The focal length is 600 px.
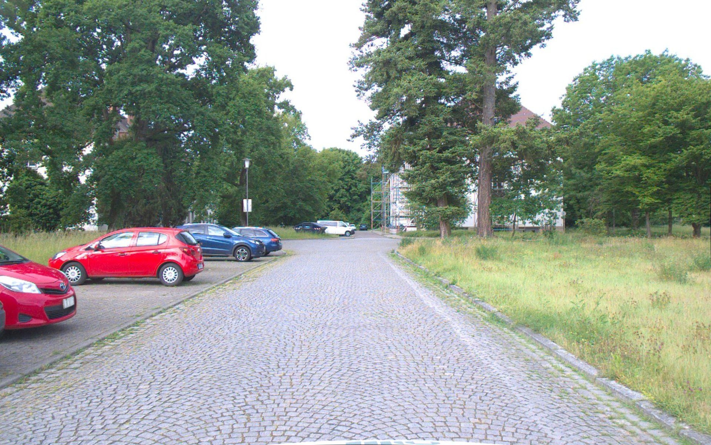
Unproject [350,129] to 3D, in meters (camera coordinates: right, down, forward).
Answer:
(-0.74, -6.14, 43.03)

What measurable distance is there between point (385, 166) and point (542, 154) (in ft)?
34.5

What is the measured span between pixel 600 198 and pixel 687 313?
42178 millimetres

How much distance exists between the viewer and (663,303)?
985 cm

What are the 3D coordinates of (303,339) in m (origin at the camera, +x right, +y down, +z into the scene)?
(-0.78, 1.57, 8.15)

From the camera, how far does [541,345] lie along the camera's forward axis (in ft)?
25.8

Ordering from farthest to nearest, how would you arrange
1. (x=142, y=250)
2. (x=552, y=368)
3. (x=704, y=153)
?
(x=704, y=153) > (x=142, y=250) > (x=552, y=368)

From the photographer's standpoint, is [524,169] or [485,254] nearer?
[485,254]

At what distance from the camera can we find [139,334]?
9.31 metres

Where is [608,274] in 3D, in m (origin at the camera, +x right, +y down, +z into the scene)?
(6.86, 1.48, 16.58)

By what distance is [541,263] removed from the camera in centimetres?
2077

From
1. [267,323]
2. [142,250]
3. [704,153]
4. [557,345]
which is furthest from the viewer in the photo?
[704,153]

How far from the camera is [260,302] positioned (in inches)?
476

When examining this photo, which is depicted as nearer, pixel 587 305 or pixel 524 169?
pixel 587 305

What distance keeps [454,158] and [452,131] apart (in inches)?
237

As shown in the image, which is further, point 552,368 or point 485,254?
point 485,254

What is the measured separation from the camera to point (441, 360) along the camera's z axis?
22.5 ft

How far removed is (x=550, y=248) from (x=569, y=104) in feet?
132

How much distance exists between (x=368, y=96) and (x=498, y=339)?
36339 millimetres

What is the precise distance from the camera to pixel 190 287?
16218 millimetres

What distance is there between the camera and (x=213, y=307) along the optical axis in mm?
11725

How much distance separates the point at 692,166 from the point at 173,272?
42.4m

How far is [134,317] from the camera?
10.7 meters
